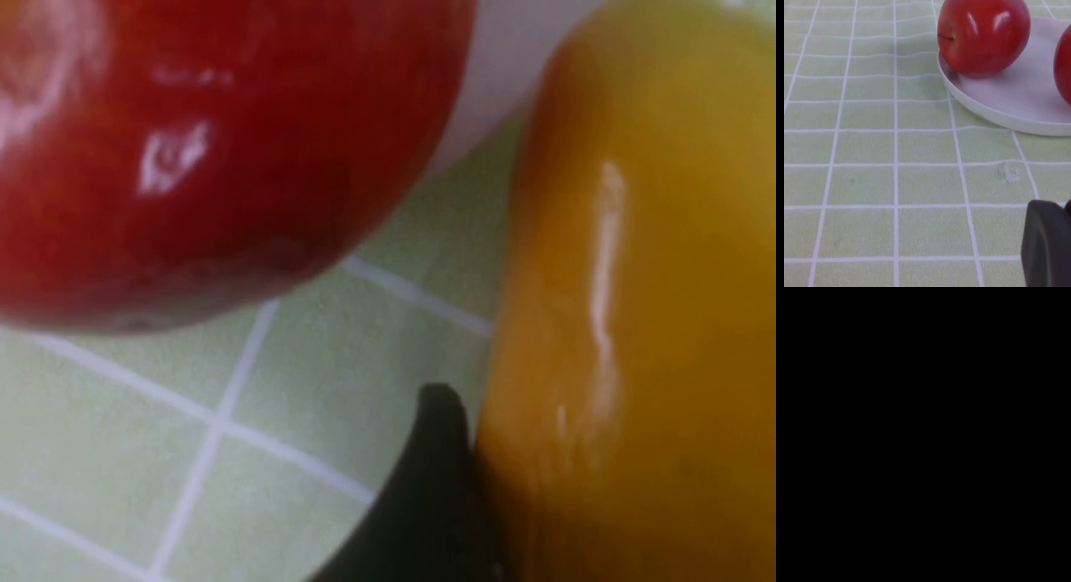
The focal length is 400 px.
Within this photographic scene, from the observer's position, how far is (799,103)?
345 mm

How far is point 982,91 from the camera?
36.8cm

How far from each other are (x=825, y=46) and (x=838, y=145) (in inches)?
6.24

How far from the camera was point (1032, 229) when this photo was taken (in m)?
0.102

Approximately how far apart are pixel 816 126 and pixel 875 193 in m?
0.088

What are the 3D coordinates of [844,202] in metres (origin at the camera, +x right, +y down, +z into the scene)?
(-0.055, 0.039, 0.266)

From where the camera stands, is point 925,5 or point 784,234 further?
point 925,5

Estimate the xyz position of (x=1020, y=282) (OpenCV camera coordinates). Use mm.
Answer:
(52, 79, 231)

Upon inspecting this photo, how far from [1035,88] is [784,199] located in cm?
23.8

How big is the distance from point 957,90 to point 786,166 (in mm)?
149

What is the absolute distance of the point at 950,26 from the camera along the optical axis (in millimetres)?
350

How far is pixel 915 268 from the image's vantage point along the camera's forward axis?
233 mm

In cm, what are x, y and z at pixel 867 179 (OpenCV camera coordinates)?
(-4.2, 2.6, 28.2)

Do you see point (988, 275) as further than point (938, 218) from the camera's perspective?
No

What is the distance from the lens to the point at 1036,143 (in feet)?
1.050

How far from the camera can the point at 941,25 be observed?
36.3 centimetres

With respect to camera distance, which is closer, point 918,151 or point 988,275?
point 988,275

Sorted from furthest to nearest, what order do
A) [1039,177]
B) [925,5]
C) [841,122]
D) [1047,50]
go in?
[925,5]
[1047,50]
[841,122]
[1039,177]

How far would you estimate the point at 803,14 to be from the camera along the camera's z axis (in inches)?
18.65

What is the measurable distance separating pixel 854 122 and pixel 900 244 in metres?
0.125

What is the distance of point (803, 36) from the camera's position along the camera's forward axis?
435mm

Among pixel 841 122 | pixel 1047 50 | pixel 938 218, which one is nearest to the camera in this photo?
pixel 938 218

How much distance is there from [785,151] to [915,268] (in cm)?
13.7
